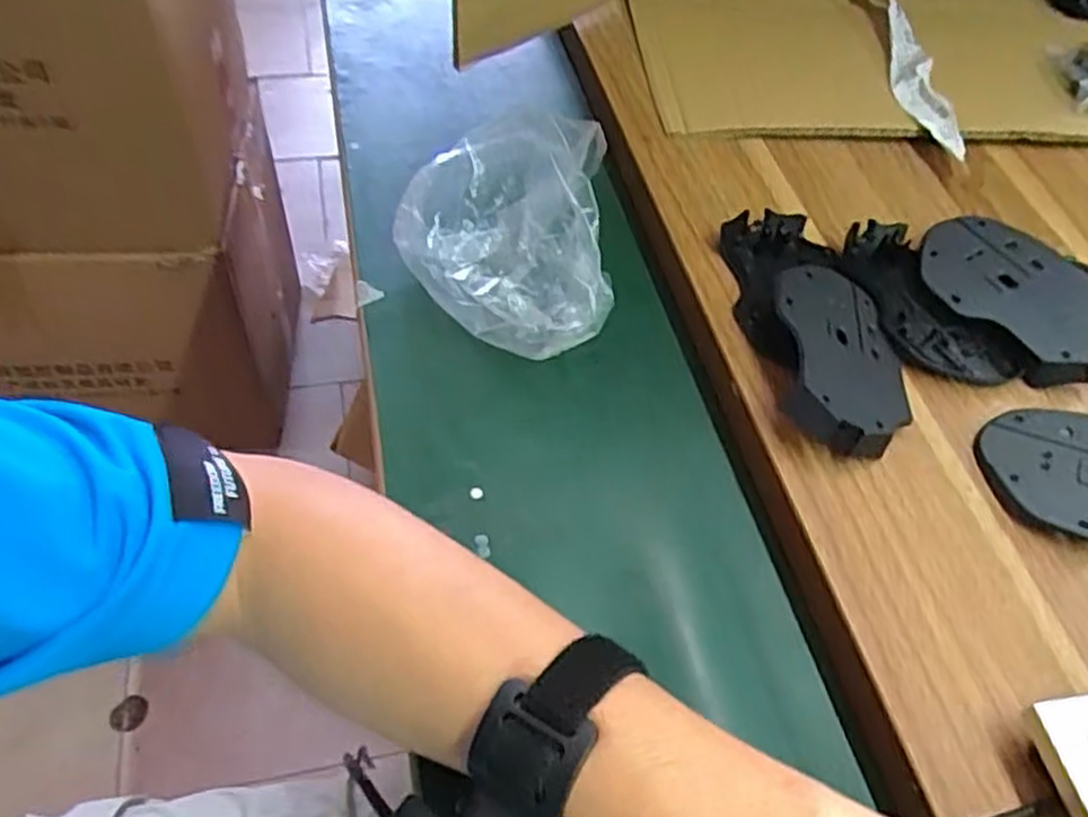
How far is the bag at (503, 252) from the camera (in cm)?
45.5
